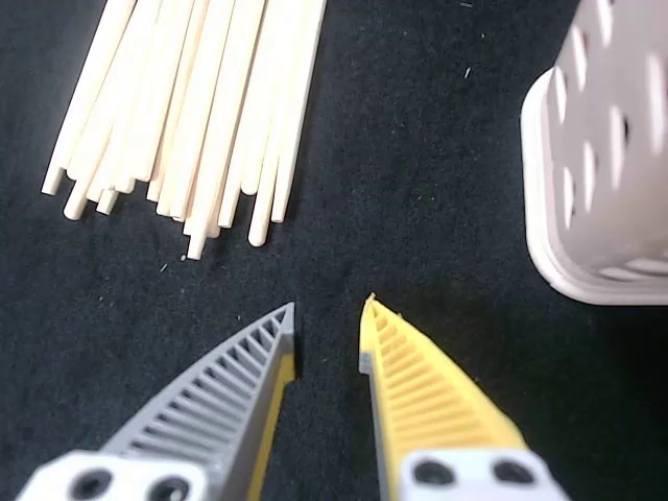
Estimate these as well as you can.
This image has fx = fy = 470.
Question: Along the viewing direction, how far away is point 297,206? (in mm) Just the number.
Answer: 159

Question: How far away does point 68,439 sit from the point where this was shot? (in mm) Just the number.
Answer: 161

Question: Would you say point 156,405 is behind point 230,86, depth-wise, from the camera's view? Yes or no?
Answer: no

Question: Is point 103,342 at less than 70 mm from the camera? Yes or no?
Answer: no

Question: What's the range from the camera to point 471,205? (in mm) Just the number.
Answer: 147

